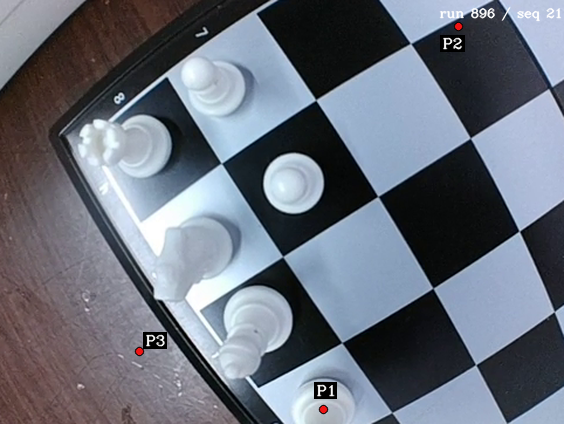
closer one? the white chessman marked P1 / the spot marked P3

white chessman marked P1

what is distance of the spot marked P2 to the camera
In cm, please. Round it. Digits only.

10

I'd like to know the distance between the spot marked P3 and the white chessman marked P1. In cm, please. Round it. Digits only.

8

